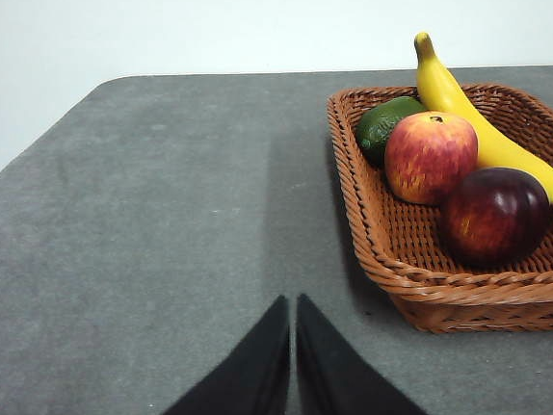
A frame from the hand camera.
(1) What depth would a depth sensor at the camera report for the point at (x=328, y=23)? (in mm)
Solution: 660mm
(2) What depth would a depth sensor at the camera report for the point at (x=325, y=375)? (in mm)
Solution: 81mm
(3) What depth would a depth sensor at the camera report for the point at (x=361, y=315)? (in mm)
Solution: 270mm
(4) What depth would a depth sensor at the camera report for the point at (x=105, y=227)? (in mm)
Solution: 356mm
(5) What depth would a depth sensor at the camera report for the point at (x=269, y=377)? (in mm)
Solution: 84mm
